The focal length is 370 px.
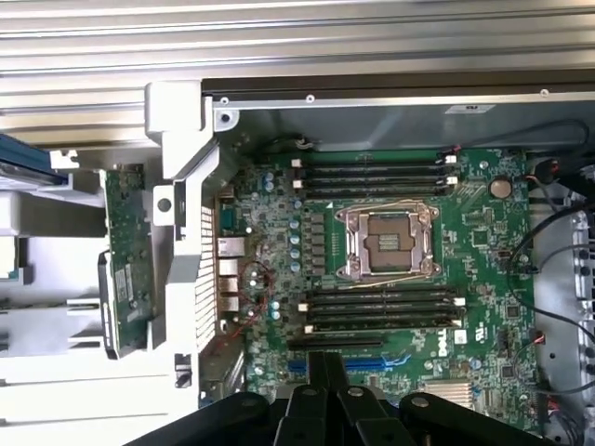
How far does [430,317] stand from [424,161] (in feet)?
0.50

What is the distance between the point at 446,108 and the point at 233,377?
25.7 cm

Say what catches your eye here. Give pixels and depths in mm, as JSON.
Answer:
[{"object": "gpu", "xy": [123, 231], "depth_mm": 304}]

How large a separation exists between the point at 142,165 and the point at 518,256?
37.1 centimetres

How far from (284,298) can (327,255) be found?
0.06m

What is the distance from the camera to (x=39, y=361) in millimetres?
376

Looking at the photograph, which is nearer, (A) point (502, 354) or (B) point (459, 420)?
(B) point (459, 420)

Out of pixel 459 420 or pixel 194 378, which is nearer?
pixel 459 420

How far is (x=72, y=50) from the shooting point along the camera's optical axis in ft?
1.26

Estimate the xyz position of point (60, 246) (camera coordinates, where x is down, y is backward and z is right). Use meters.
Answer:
(0.020, -0.368, -0.240)

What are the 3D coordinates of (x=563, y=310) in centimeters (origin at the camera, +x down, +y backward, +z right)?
(8.5, -36.9, 27.3)

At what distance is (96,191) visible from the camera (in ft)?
1.20

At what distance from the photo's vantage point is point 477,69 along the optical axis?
38.7 centimetres

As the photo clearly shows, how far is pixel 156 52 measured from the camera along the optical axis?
0.38 metres

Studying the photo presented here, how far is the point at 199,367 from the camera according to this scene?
212 mm

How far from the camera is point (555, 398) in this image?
358mm

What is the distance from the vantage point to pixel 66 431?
37.7cm

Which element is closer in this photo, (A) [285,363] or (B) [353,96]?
(B) [353,96]
